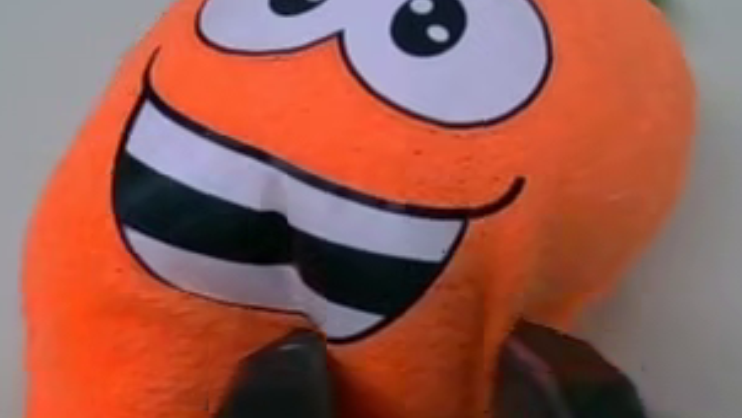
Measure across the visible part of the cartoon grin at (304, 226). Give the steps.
Real size ≈ 3.6 cm
Edge pixels: (114, 175), (446, 265)
Size in pixels = √((446 - 114)² + (265 - 175)²) = 344 px
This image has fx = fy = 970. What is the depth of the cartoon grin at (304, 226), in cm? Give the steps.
Depth = focal length · real size / size in pixels = 970 · 3.6 / 344 = 10.2 cm
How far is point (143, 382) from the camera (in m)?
0.099
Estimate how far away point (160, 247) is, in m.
0.100
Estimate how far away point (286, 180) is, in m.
0.097
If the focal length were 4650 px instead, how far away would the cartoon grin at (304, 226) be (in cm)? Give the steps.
Depth = focal length · real size / size in pixels = 4650 · 3.6 / 344 = 48.7 cm
